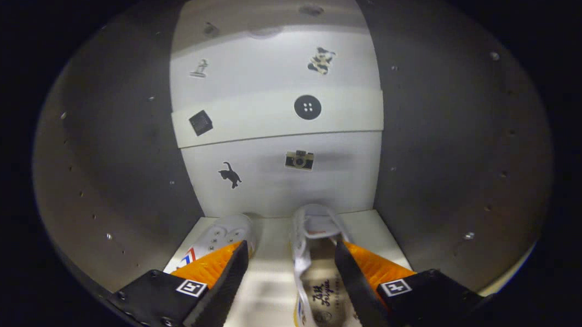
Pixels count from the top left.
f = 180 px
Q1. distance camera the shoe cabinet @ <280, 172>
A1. 28.0cm

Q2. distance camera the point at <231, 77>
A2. 23.0cm

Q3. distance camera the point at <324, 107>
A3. 24.1cm

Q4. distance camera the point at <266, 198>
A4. 29.9cm

